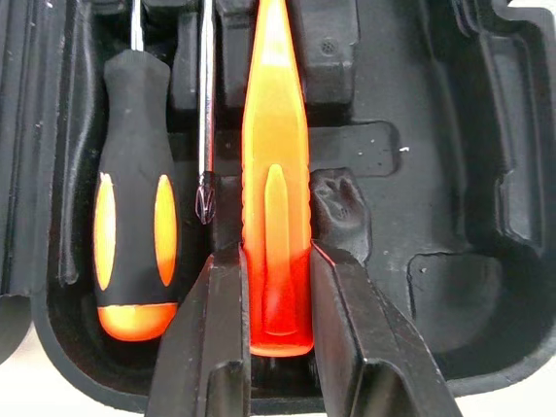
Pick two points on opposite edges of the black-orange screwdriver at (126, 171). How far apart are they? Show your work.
Physical size ≈ 2.1 cm
Edges: (99, 171), (174, 171)
Size in pixels = 174 - 99 = 75 px
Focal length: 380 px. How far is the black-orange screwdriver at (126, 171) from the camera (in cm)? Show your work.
Distance = focal length × physical size / size in pixels = 380 × 2.1 / 75 = 10.6 cm
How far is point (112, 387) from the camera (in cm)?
9.4
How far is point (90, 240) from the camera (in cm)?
11.1
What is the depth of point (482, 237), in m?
0.116
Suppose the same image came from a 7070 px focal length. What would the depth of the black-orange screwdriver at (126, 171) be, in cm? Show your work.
Distance = focal length × physical size / size in pixels = 7070 × 2.1 / 75 = 198.0 cm
